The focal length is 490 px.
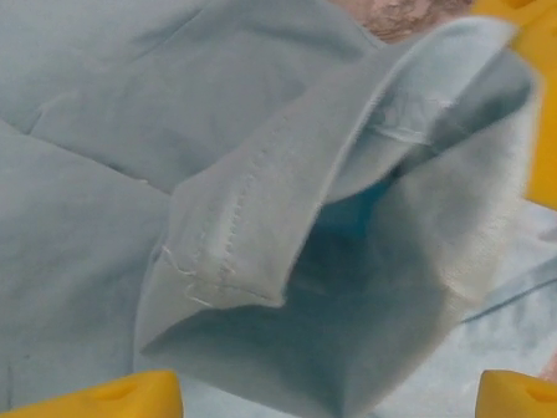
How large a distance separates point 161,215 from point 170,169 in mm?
39

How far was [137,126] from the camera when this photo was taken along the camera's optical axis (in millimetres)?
259

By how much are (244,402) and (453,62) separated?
0.181 metres

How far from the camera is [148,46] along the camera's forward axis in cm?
27.8

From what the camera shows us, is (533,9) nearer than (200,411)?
Yes

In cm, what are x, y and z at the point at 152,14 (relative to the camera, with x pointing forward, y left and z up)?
(28.5, 7.1, 11.1)

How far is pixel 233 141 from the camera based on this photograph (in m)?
0.271

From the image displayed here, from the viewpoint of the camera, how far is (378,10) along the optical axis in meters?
0.340

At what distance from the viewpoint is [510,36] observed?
7.6 cm

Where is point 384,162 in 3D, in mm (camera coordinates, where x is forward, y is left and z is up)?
(83, -18, 8)

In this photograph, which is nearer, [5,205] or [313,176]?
[313,176]

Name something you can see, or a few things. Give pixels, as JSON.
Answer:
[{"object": "t-shirt", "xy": [328, 240]}]

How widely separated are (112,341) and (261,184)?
153 mm

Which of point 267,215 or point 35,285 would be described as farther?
point 35,285

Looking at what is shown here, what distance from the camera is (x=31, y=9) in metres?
0.275

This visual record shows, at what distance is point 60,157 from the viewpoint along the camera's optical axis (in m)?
0.229

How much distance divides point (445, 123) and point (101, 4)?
25.9 cm

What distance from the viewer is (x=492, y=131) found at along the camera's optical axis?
73 millimetres
